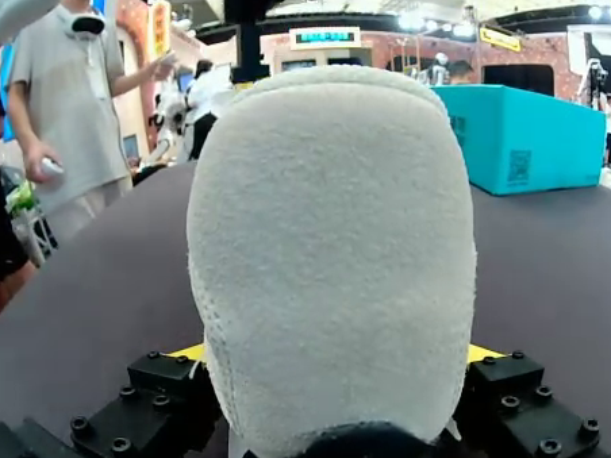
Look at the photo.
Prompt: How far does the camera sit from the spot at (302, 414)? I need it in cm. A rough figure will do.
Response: roughly 5 cm

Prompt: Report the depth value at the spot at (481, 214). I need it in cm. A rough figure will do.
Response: roughly 26 cm

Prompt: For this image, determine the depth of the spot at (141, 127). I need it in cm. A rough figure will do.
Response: roughly 365 cm

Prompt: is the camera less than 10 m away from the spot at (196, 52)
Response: yes

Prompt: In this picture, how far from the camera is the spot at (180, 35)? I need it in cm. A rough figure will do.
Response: roughly 454 cm

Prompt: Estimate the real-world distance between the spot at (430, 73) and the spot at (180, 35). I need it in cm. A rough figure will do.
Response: roughly 496 cm

